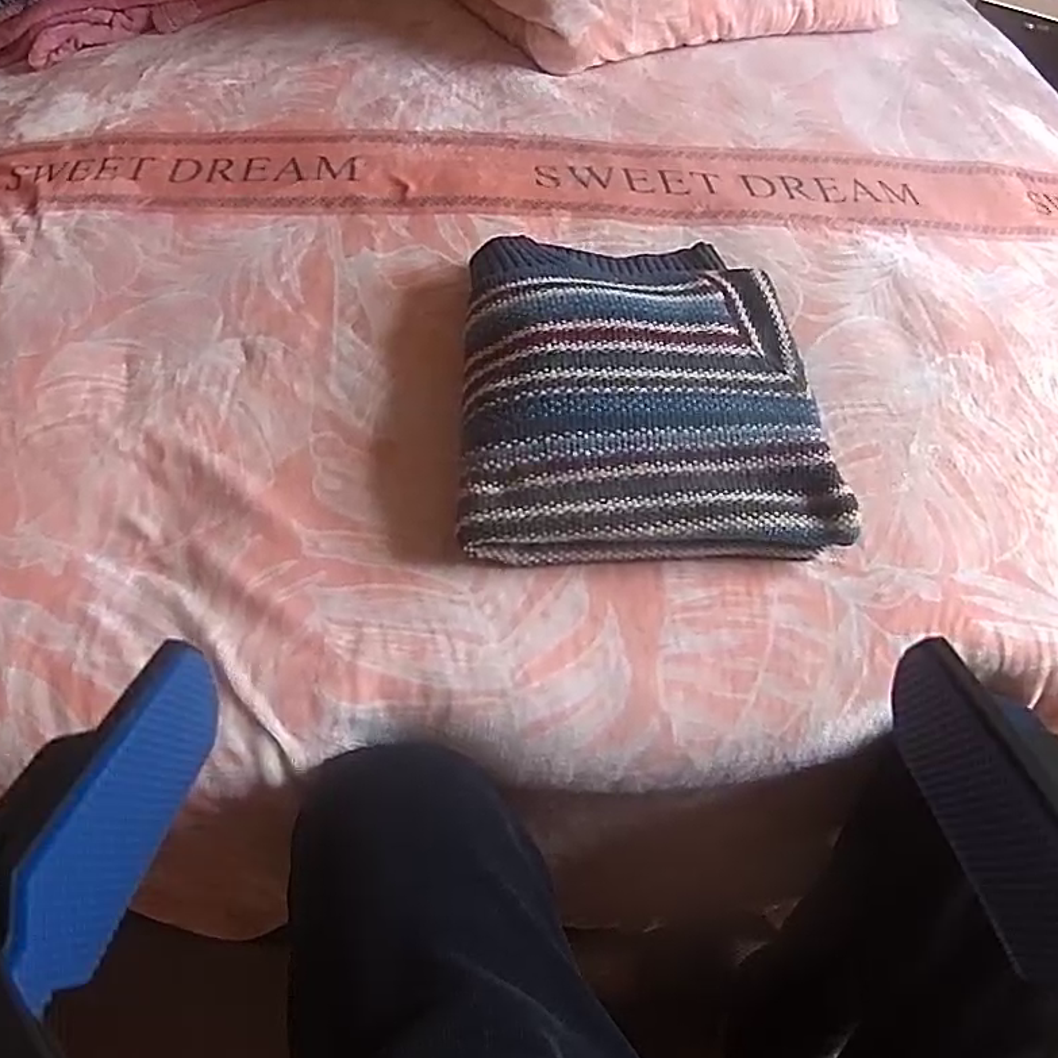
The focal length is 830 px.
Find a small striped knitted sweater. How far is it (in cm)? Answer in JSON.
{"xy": [635, 404], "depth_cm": 58.9}
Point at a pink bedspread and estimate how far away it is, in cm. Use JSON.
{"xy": [126, 373], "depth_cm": 61.9}
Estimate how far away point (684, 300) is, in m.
0.650
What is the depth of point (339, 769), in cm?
45.8
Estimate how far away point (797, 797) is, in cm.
52.6
